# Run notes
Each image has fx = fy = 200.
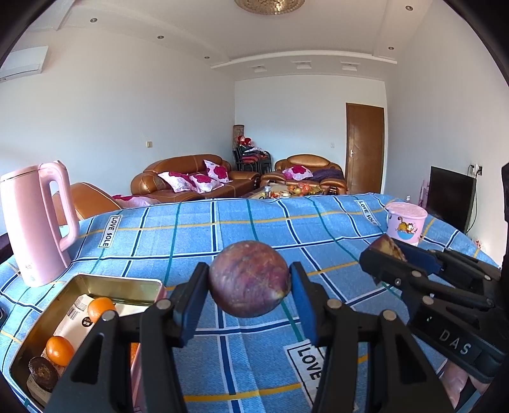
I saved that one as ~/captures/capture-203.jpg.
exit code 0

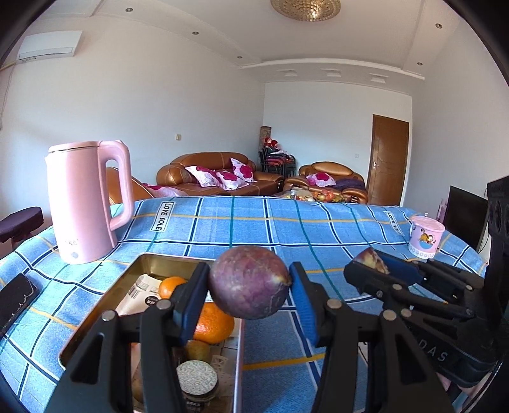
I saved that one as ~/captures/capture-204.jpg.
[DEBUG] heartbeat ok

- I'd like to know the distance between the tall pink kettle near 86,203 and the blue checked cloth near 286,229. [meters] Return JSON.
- {"answer_m": 0.39}
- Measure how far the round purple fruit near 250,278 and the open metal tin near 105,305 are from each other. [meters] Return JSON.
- {"answer_m": 0.17}
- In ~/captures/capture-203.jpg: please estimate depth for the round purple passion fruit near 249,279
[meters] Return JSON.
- {"answer_m": 0.10}
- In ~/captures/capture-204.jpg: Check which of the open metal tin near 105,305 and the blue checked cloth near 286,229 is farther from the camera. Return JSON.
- {"answer": "blue checked cloth"}
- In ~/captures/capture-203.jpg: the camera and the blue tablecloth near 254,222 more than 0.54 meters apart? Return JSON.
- {"answer": false}
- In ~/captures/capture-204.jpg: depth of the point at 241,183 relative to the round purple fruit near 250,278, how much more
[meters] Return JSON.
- {"answer_m": 2.62}
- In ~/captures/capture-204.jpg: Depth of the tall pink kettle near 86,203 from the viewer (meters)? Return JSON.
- {"answer_m": 0.25}
